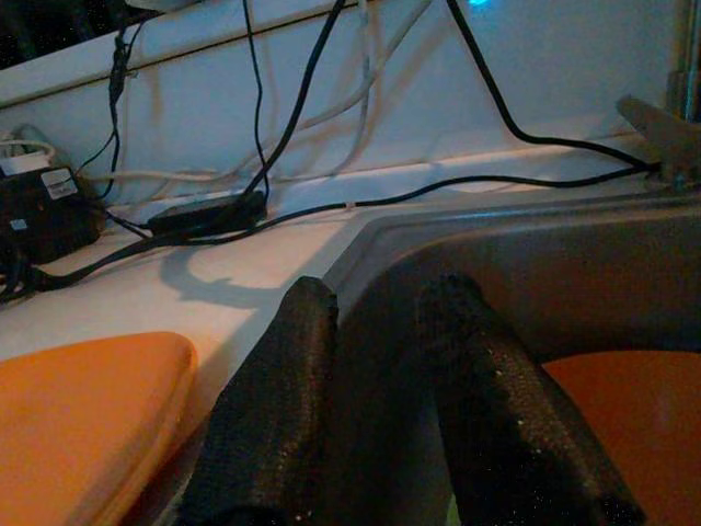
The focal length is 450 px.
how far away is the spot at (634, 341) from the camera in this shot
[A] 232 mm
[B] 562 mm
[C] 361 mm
C
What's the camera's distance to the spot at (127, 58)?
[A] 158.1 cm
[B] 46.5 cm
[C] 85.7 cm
B
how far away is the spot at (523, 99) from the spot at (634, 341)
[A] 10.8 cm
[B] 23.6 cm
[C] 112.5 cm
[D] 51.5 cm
B
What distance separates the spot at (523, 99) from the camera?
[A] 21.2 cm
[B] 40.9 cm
B
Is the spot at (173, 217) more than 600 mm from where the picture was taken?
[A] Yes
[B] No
B
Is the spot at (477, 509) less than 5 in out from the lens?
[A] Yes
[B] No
A
